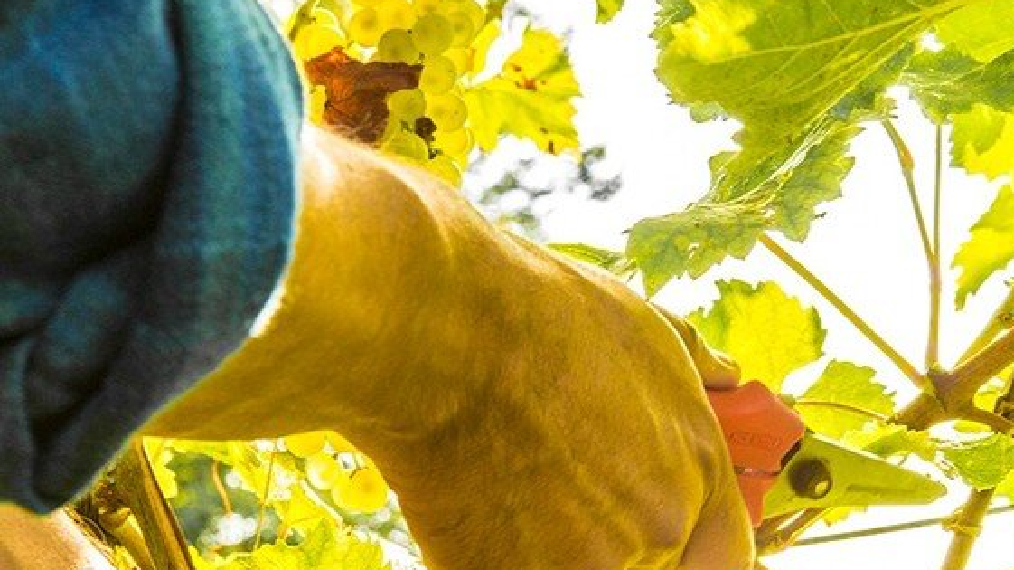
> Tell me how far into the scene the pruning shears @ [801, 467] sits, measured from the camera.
0.801 meters
